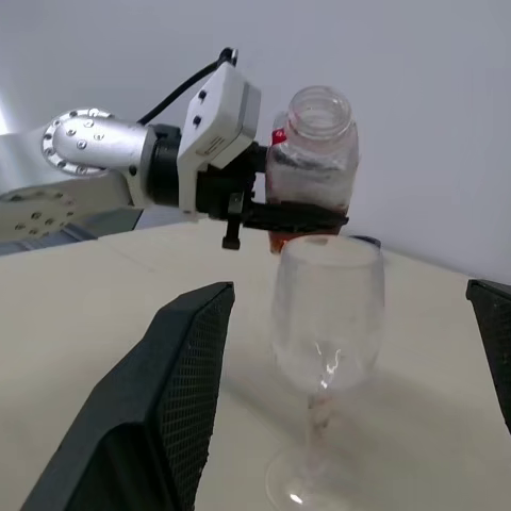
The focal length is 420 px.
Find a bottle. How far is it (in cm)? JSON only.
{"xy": [311, 167], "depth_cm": 25.3}
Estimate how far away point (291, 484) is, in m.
0.286
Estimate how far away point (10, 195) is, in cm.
24.9
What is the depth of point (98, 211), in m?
0.280
